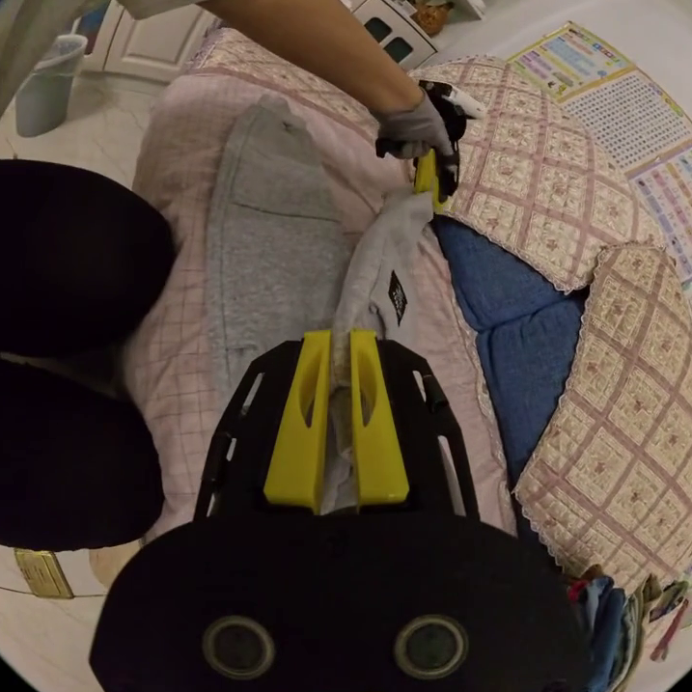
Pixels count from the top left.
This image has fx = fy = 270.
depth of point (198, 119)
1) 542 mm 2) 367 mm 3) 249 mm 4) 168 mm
2
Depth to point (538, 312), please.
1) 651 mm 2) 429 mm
1
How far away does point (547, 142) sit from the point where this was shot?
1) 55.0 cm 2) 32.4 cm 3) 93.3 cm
1
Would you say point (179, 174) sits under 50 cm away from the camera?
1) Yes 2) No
1
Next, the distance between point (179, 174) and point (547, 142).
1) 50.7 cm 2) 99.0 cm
2
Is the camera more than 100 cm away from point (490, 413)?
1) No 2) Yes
1
